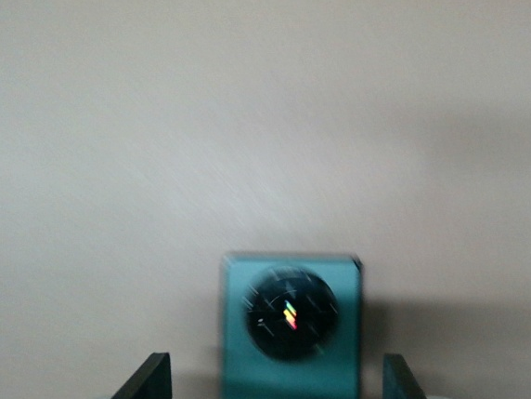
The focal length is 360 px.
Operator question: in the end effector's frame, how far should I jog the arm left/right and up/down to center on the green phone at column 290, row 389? right 0.005 m and down 0.021 m
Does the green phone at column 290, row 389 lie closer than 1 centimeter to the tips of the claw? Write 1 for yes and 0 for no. 0
